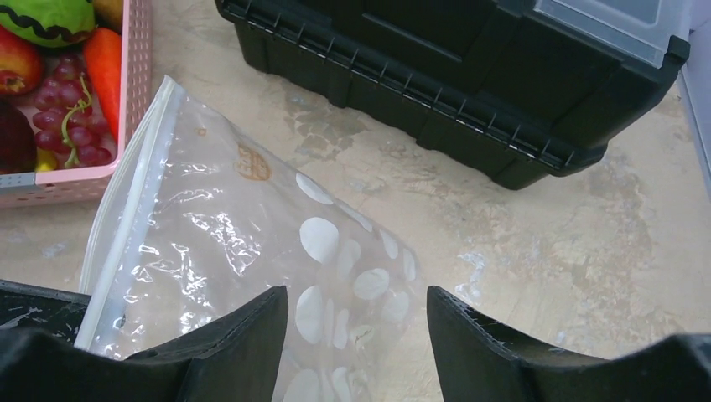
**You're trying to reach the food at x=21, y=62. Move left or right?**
left

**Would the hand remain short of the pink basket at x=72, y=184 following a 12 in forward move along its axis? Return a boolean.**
False

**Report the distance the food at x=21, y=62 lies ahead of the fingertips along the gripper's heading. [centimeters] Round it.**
28

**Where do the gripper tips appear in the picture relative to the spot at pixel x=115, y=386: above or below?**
Above

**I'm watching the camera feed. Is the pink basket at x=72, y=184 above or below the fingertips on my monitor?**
Above

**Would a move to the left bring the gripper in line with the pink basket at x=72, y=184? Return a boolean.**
True

